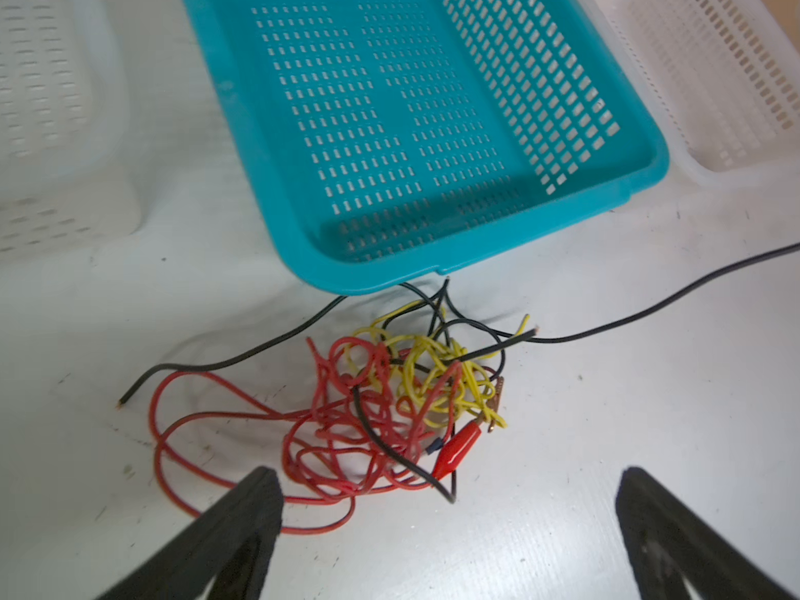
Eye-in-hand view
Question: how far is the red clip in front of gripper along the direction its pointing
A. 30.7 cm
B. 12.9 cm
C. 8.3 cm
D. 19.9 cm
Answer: C

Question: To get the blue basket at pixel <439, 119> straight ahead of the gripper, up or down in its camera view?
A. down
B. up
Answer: B

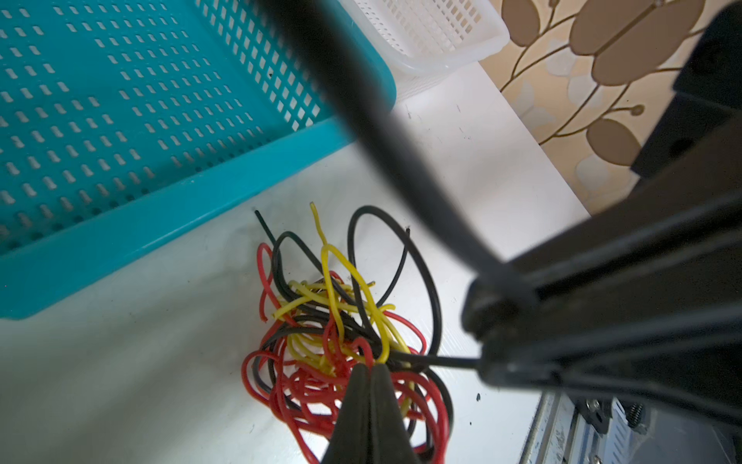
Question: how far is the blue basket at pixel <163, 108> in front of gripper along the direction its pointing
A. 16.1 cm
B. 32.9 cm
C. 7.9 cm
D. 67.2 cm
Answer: A

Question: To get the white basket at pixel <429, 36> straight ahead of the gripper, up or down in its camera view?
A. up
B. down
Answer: A

